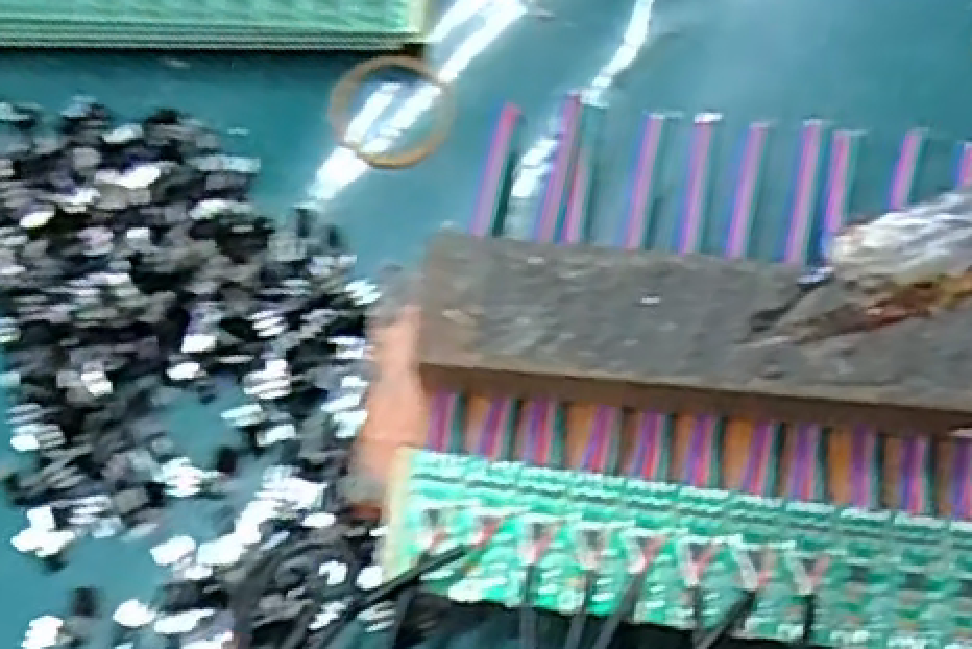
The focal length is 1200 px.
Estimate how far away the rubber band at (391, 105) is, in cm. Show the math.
Edges: (328, 112), (454, 112)
Actual span ~ 3.4 cm
Span in pixels = 454 - 328 = 126 px
Distance = focal length * actual span / span in pixels = 1200 * 3.4 / 126 = 32.4 cm
